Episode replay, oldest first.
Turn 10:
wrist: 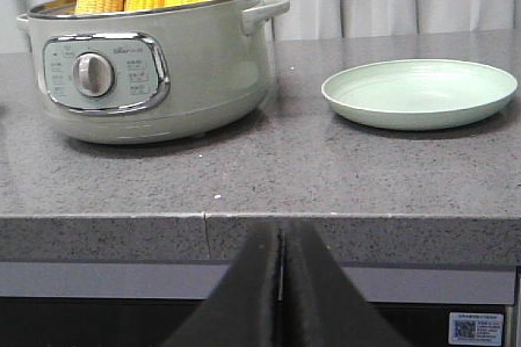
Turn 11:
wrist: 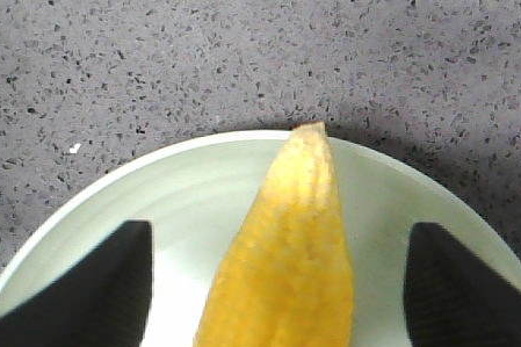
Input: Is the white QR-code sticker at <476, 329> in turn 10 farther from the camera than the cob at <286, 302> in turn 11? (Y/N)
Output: Y
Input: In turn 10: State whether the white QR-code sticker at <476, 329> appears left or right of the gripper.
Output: right
